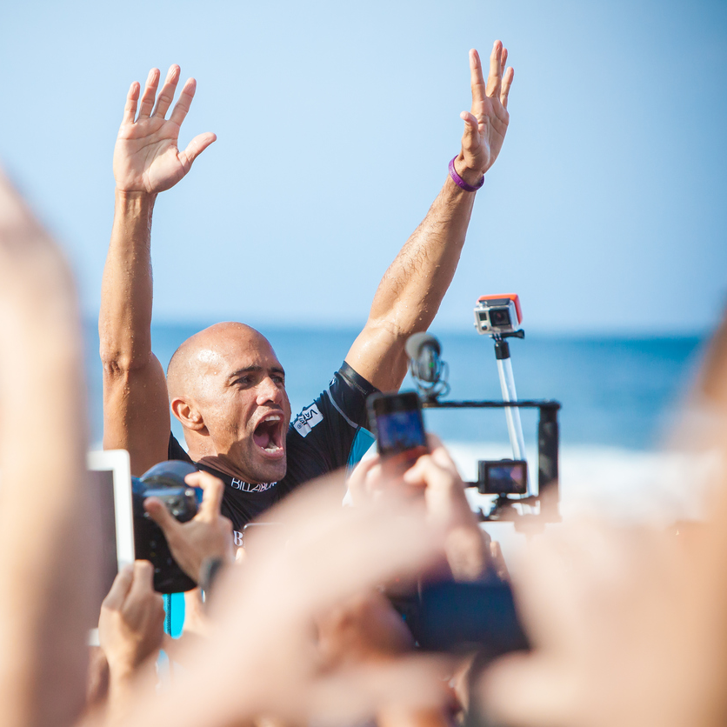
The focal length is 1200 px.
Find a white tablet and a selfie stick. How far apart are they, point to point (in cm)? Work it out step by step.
White tablet: at (112, 515), depth ≈ 130.6 cm
Selfie stick: at (509, 396), depth ≈ 191.5 cm
Offset in the image plane ≈ 57.9 cm
Depth offset = 191.5 - 130.6 = 60.9 cm
Total distance = sqrt(offset in the image plane^2 + depth offset^2) = sqrt(57.9^2 + 60.9^2) = 84.0 cm
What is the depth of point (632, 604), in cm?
65.0
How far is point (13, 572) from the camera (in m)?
0.677
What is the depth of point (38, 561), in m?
0.678
